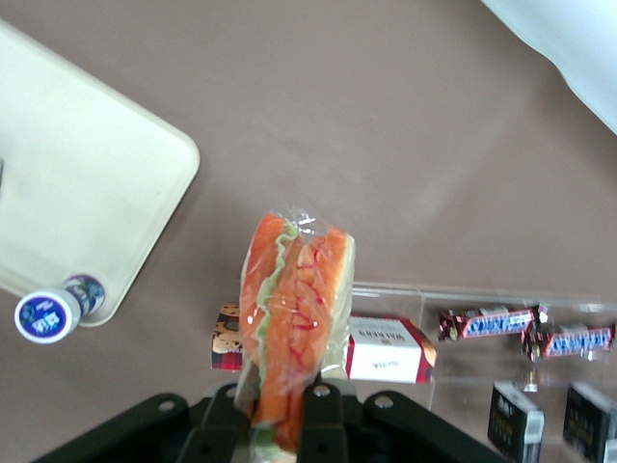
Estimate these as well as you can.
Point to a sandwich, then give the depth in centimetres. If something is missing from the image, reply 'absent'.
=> <292, 313>, 12.7 centimeters
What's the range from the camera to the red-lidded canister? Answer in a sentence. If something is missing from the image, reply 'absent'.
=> absent
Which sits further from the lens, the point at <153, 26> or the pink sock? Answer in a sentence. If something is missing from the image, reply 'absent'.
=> absent
